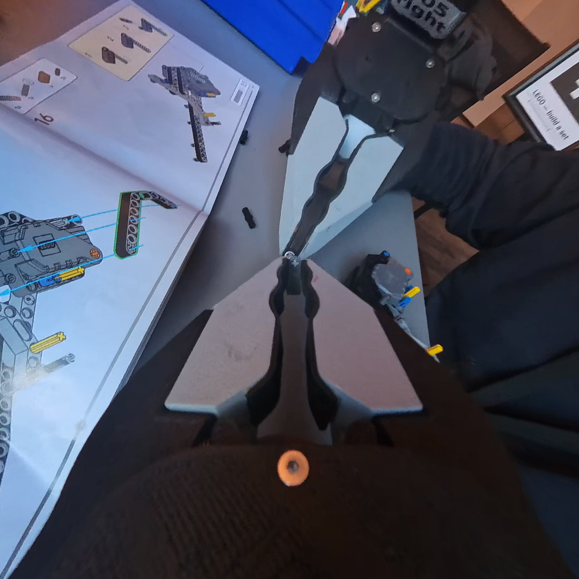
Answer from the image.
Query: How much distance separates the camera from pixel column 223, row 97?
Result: Around 9.4 inches.
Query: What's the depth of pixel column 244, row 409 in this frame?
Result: Around 2.7 inches.
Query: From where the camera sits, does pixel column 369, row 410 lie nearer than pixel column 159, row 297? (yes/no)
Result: Yes.
